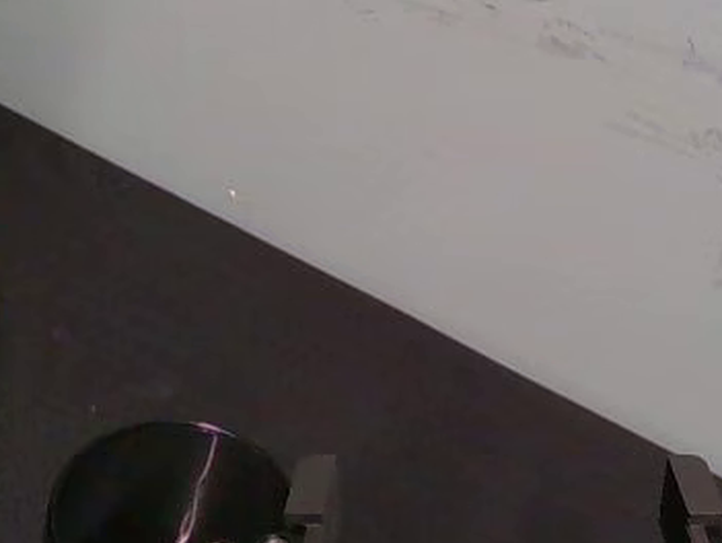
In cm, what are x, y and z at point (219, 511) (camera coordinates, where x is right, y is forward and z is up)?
(-4.4, 26.6, -7.5)

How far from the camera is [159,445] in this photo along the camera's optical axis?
0.841 ft

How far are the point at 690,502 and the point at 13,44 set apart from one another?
467mm

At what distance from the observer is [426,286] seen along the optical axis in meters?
0.436

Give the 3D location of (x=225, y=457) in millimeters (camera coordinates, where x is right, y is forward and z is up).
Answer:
(-41, 261, -57)

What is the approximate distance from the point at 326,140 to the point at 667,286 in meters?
0.190

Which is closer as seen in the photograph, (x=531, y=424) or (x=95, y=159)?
(x=531, y=424)

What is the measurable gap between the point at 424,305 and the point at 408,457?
11.1 centimetres

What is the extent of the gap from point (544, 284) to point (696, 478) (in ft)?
0.817

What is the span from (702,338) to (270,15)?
0.890ft

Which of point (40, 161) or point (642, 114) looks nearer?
point (642, 114)

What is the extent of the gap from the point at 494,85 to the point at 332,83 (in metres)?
0.086

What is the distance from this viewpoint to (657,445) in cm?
40.0

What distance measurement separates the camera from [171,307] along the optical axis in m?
0.392

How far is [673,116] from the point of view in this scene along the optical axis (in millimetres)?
351

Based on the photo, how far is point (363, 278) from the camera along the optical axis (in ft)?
1.480

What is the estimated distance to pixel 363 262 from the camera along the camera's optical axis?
1.468ft

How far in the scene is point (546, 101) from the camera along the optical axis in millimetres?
373

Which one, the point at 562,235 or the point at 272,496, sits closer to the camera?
the point at 272,496

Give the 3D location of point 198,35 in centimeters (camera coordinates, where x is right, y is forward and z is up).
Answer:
(-8.5, 44.0, 12.5)

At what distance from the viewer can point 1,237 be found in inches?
15.81

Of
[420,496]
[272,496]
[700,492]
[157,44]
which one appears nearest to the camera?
[700,492]

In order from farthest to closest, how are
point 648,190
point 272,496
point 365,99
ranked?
point 365,99, point 648,190, point 272,496
